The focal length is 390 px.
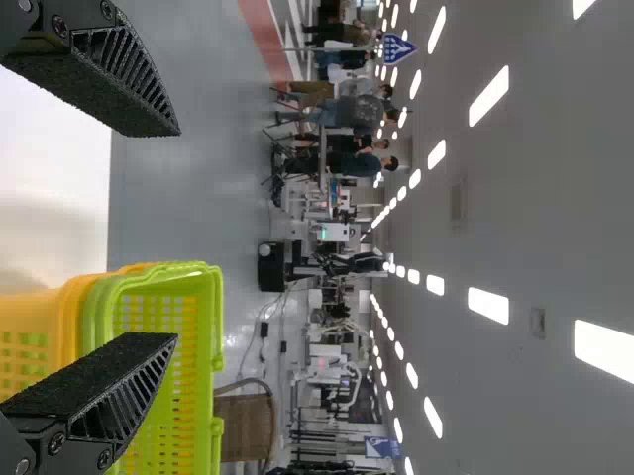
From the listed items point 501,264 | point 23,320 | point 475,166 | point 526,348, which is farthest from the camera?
point 475,166

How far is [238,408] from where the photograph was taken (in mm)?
1889

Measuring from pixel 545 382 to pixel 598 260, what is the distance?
1.233m

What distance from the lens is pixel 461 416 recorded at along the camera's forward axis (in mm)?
5334

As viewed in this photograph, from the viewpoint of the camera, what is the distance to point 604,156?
2.507 m

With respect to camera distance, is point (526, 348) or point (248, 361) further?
point (248, 361)

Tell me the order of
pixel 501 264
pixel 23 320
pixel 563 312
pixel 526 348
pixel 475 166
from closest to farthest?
pixel 23 320, pixel 563 312, pixel 526 348, pixel 501 264, pixel 475 166

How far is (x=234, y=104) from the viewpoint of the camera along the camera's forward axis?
11.881 feet

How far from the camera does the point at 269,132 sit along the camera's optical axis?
5119 mm

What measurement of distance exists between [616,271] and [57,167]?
9.514 feet

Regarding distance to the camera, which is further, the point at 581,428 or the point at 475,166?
the point at 475,166

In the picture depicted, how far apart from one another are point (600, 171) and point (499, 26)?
8.286 feet

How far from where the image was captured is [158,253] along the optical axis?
2.239m

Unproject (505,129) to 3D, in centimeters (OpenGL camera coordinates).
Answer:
(198.6, 109.9, -405.2)

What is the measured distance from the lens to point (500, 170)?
4.181m

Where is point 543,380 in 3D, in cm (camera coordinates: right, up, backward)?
(190.0, -123.1, -322.5)

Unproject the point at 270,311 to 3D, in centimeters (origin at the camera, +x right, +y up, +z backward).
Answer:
(-62.5, -107.3, -538.7)

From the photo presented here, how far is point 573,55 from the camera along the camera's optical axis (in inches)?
112.89

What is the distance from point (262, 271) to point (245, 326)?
0.734m

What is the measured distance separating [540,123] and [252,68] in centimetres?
289.3

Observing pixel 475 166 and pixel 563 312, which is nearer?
pixel 563 312

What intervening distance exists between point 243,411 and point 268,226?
11.223 feet

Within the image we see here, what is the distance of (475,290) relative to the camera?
4.857 m
